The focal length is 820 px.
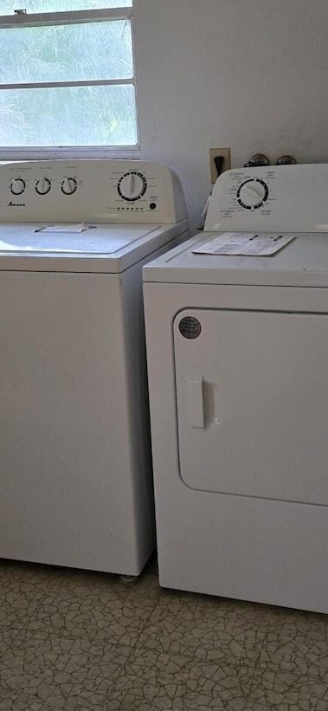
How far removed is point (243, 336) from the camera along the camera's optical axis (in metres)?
1.82

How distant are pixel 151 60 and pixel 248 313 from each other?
1.09m

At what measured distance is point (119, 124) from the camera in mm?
2650

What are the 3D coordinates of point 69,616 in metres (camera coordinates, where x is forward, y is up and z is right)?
(2.04, -0.64, -0.23)

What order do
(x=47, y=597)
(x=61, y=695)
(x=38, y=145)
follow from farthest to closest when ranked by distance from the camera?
(x=38, y=145), (x=47, y=597), (x=61, y=695)

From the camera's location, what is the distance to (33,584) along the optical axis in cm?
220

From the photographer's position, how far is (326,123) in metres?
2.36

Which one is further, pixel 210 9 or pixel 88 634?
pixel 210 9

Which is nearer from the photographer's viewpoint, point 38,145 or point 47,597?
point 47,597

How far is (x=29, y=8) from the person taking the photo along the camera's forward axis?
2664mm

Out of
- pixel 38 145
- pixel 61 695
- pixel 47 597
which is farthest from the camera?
pixel 38 145

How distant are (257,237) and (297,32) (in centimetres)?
67

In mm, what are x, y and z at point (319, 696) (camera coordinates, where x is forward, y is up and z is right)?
(1714, -704, 322)

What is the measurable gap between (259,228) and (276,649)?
108cm

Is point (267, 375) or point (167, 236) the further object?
point (167, 236)

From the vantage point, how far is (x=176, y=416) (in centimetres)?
195

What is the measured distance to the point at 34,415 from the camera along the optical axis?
2.11 metres

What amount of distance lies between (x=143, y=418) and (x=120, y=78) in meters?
1.17

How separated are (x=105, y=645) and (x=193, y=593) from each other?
11.0 inches

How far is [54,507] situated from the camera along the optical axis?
7.11ft

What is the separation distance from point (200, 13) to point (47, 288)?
1027 millimetres

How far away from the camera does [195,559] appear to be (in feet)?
6.66

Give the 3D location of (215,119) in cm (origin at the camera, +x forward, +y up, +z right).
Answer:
(247, 72, 16)
